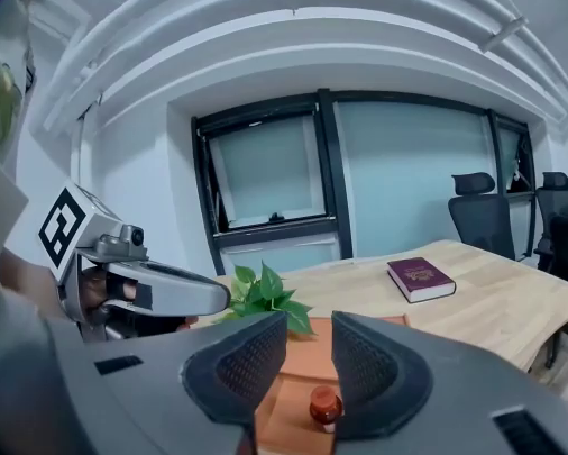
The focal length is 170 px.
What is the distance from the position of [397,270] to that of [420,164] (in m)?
1.009

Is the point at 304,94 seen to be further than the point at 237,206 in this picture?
No

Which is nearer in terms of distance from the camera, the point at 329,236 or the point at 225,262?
the point at 329,236

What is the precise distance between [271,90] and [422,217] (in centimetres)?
140.3

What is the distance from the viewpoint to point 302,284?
66.9cm

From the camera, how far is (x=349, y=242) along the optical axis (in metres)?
1.048

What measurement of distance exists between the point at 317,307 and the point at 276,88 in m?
1.194

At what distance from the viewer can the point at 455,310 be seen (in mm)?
287

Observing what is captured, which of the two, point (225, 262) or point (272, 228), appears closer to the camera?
point (272, 228)

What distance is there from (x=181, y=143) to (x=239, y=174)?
1.530 ft

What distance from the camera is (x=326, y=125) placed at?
0.960 m

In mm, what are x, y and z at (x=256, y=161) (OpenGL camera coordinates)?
(-212, 495, -1230)

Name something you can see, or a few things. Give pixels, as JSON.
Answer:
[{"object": "box", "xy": [287, 420]}, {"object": "bottle", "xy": [324, 405]}]

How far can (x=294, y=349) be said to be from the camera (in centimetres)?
27.5

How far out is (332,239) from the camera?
3.746 feet

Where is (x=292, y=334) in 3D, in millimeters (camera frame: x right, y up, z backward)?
(13, -221, -317)

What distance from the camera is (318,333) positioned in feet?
1.001

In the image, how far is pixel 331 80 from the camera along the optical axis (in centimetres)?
82.9
